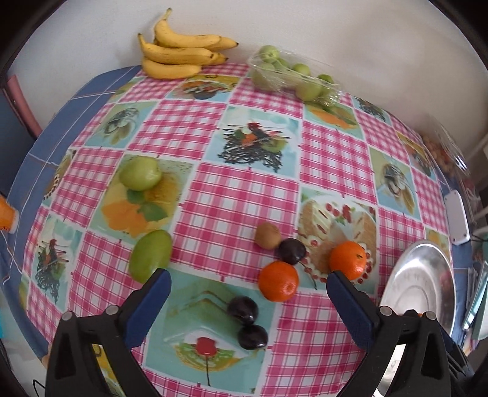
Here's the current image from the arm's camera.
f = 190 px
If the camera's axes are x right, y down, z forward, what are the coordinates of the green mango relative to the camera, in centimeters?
(-8.3, 3.4, 14.3)
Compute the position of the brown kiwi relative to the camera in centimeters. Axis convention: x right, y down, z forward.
(1.9, 1.8, 16.8)
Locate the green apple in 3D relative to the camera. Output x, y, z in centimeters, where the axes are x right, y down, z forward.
(-11.2, -4.3, 17.1)
